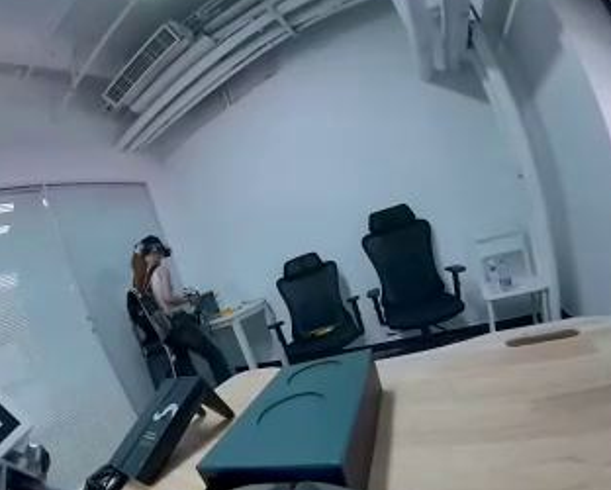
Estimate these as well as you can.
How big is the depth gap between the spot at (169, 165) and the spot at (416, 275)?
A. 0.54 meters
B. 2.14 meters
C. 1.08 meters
C
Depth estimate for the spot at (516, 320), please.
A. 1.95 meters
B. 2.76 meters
A
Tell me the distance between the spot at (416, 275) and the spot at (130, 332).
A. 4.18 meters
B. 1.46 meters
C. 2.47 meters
C
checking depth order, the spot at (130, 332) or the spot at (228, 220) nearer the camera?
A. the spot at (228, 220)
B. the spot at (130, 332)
B
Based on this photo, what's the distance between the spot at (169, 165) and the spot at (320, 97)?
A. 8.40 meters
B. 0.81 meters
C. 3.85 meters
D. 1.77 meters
D
